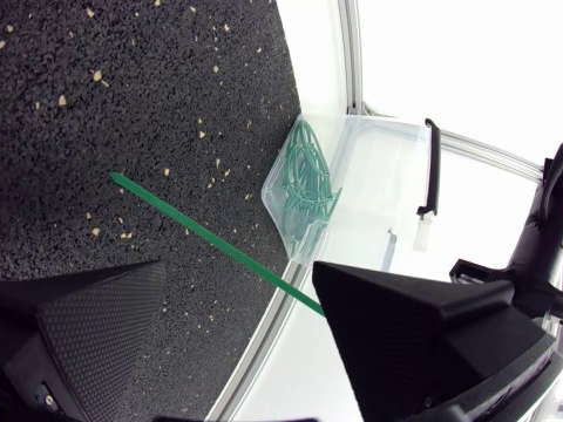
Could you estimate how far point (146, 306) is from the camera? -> It's 8.0 cm away.
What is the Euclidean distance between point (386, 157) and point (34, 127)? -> Roughly 28.2 cm in a straight line.
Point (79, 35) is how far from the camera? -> 7.2 cm, roughly.
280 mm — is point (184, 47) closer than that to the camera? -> Yes.
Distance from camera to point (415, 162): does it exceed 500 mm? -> No.
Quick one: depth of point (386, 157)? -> The camera is 25.7 cm from point (386, 157).
